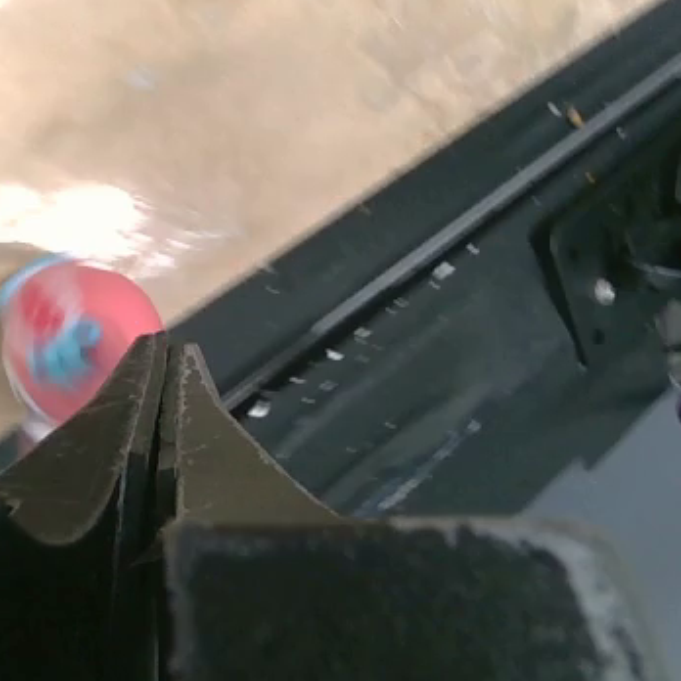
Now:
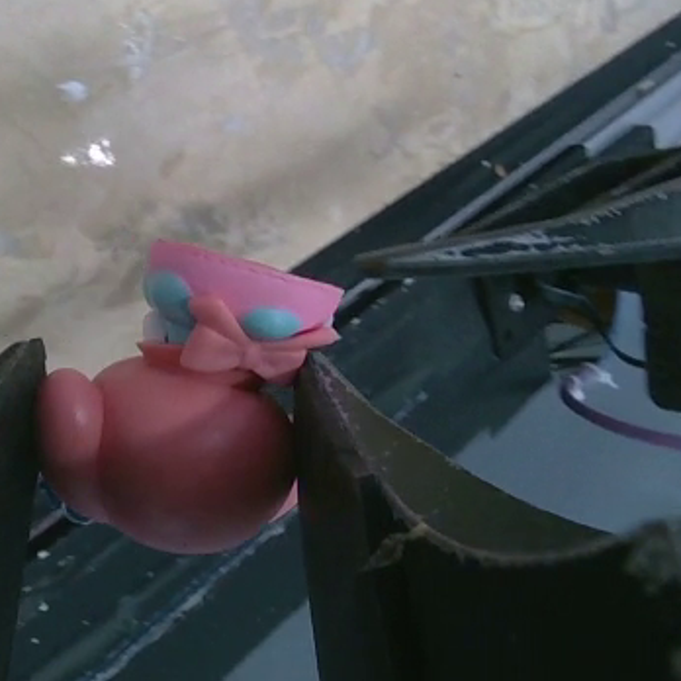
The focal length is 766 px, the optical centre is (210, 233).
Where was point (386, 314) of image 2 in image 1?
[410, 319]
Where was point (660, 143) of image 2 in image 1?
out of view
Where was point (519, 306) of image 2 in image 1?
[609, 297]
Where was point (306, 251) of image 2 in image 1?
[279, 242]
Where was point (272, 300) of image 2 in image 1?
moved
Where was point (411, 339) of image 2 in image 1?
[452, 349]
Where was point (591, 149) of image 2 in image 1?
out of view
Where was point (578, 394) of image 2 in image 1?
out of view
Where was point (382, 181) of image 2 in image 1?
[389, 140]
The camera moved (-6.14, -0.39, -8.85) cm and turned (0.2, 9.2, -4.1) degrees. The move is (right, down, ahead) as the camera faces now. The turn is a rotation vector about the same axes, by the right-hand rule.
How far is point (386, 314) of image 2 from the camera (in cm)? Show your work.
Same point in image 1: (410, 319)
Lens distortion: small
With the camera's turn undone = (410, 319) rotated by (-0.2, -9.2, 4.1) degrees = (277, 329)
Disparity in x = 277 - 386 = -109 px
Pixels from centre = 277 - 210 = 67 px
Depth = (focal length * move right - pixels from centre * move ahead) / disparity = (766 * (-6.14) - 67 * (-8.85)) / (-109) = (-4703.24 - (-592.95)) / (-109) = -4110.29 / (-109) = 37.7 cm
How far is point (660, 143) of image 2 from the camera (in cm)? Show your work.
Same point in image 1: out of view, so can't triangulate
Depth ~ 53.4 cm
